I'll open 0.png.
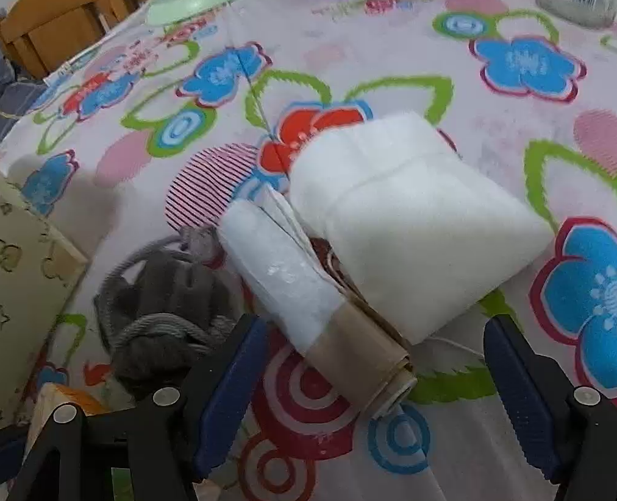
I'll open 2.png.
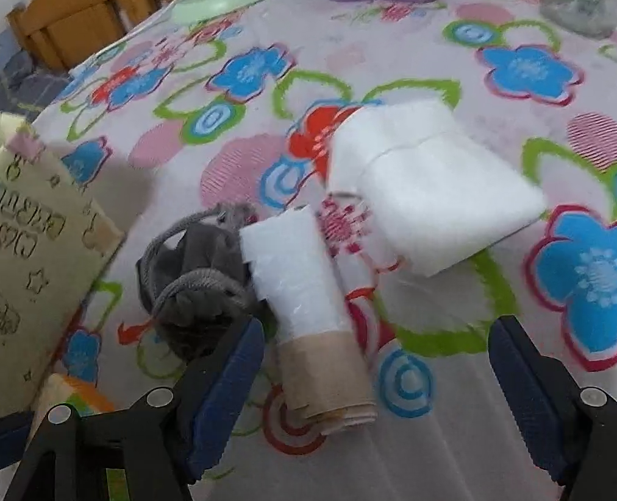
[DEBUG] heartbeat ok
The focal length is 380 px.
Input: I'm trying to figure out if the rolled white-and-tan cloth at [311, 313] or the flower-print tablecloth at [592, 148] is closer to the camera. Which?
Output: the rolled white-and-tan cloth
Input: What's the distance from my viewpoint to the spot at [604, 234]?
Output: 14.2 cm
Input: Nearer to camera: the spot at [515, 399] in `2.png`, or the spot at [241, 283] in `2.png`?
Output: the spot at [515, 399] in `2.png`
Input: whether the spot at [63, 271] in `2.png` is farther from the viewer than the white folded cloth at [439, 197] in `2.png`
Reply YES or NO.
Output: YES
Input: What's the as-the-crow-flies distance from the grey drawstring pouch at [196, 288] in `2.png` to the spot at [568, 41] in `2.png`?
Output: 34.3 cm
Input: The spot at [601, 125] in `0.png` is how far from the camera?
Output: 15.7 cm
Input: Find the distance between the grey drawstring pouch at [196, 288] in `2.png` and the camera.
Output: 13.7 cm
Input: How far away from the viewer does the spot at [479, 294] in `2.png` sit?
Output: 14.6 cm
